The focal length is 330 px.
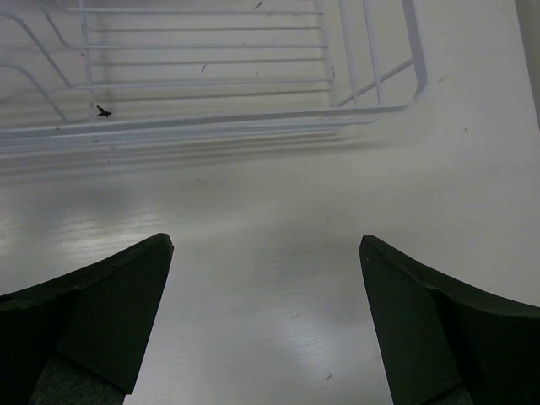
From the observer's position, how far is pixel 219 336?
0.885ft

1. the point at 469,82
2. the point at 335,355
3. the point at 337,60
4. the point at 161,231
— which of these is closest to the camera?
the point at 161,231

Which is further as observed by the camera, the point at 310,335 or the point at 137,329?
the point at 310,335

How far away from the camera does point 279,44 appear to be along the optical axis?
301mm

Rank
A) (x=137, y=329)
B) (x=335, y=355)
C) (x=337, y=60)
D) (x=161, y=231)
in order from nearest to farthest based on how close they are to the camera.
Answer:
(x=137, y=329), (x=161, y=231), (x=335, y=355), (x=337, y=60)

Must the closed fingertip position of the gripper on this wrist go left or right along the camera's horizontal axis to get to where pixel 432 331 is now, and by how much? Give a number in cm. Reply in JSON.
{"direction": "right", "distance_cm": 4.2}

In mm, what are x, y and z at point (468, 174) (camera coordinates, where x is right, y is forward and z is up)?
(194, 333, 26)

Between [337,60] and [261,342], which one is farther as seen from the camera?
[337,60]

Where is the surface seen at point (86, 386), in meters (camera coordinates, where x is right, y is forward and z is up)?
(-0.052, 0.089, -0.051)

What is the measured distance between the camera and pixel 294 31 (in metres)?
0.305

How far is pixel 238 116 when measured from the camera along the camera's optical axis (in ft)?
0.570

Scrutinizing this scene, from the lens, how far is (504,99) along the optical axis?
35.1cm

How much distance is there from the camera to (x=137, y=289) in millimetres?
119

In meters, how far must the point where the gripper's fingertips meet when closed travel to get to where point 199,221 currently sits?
0.137

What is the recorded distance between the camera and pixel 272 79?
0.297 metres

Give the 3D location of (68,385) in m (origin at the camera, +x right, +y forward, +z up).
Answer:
(-0.052, 0.082, -0.046)

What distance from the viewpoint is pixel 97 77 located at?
266mm

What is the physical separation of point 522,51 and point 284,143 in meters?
0.295

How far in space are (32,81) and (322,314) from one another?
11.90 inches

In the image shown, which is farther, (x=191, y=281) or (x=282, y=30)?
(x=282, y=30)

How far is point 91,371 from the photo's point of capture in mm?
91

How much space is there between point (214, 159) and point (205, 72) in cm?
7.7

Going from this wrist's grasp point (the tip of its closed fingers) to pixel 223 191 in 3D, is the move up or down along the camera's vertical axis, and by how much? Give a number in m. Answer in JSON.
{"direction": "up", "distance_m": 0.026}

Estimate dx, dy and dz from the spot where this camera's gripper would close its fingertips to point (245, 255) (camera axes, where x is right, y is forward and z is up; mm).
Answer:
(-21, 130, -27)

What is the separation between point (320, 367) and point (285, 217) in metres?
0.133

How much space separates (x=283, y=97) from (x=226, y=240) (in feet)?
0.448
